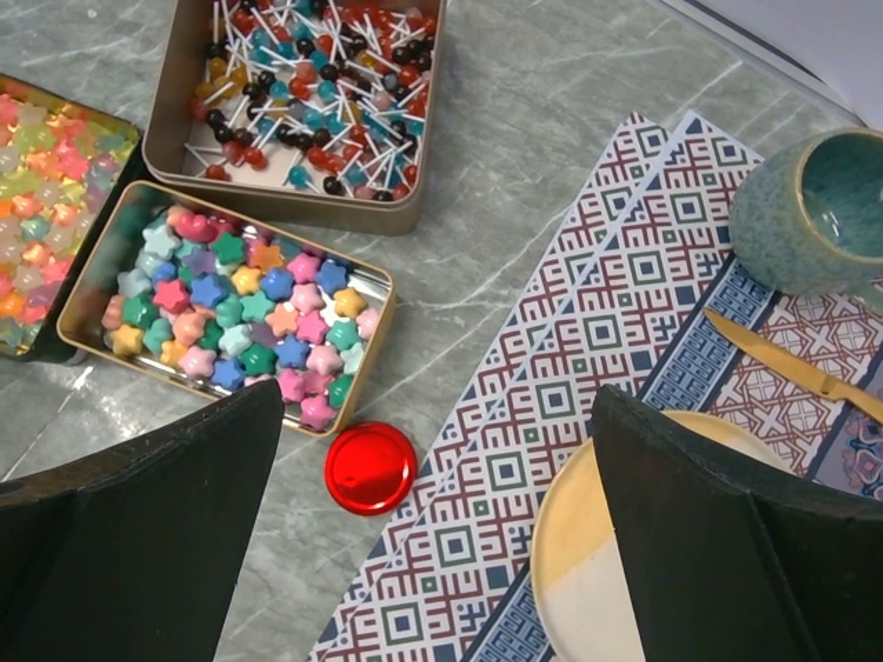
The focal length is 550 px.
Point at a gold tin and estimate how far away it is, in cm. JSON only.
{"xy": [117, 244], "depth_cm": 36.7}
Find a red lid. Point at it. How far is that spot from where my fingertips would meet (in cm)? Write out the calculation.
Where the fingertips would meet: at (432, 396), depth ≈ 14.9 cm
Red lid: at (373, 458), depth ≈ 37.2 cm
Ahead = object depth - fingertip depth = 37.2 - 14.9 = 22.3 cm
Right of the fingertips ≈ -4.9 cm
Down from the fingertips ≈ 7.1 cm
Distance = √(ahead² + right² + down²) = √(22.3² + (-4.9)² + 7.1²) = 23.9 cm
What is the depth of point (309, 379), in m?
0.375
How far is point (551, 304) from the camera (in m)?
0.406
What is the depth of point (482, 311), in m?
0.403
